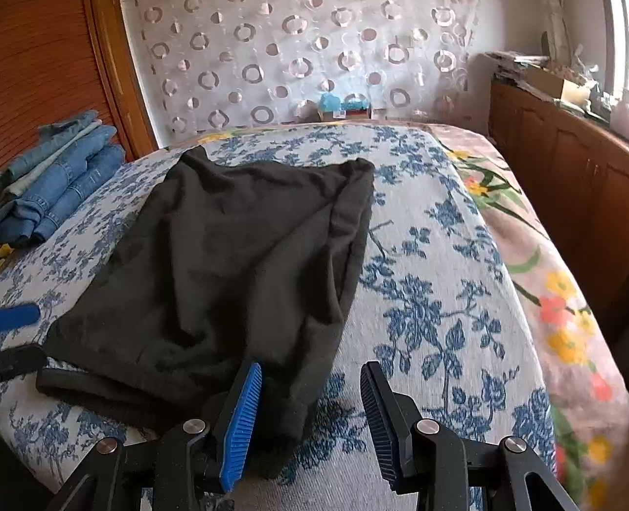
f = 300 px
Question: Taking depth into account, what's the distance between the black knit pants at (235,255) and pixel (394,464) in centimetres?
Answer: 17.4 centimetres.

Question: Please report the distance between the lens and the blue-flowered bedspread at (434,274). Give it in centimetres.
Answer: 18.9 centimetres.

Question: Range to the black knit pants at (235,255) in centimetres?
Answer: 21.0 centimetres.

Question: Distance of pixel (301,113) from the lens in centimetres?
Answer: 192.5 centimetres.

